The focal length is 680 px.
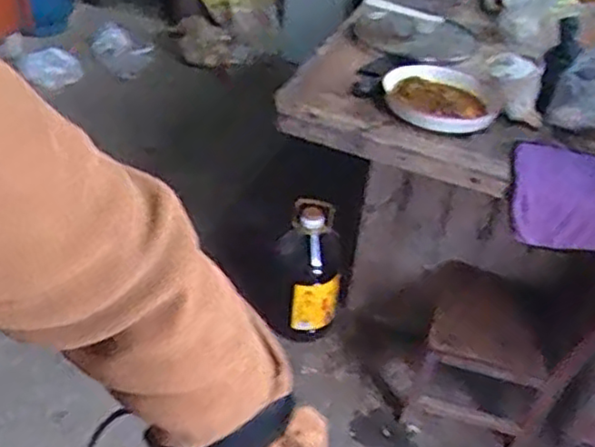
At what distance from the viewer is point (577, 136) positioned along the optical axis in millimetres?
1137

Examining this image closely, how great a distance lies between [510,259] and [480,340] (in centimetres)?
18.5

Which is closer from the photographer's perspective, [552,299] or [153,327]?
[153,327]

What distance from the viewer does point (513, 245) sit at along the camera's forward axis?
131.6 cm

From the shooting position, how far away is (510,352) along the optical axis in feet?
4.33

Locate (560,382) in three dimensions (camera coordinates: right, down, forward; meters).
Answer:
(0.493, 0.299, 1.252)

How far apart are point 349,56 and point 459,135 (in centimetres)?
34.8

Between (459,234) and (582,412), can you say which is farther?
(459,234)

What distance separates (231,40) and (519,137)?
6.112 feet

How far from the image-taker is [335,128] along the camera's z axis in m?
1.10

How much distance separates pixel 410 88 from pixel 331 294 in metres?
0.52

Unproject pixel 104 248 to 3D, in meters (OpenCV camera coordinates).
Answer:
(-0.088, 0.011, 0.312)

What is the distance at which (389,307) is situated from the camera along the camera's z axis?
1.55 metres

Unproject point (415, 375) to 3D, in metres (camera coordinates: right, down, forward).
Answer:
(0.258, 0.332, 1.466)

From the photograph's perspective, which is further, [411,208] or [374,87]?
[411,208]

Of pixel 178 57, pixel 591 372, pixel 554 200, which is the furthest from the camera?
pixel 178 57

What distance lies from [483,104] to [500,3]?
1.852 ft

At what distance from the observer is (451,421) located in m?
1.40

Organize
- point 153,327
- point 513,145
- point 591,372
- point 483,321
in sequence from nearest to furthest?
point 153,327, point 513,145, point 591,372, point 483,321

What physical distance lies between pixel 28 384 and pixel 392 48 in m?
1.02

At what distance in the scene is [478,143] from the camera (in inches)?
42.67

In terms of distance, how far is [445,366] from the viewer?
142.8 centimetres

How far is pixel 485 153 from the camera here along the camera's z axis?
106.7cm
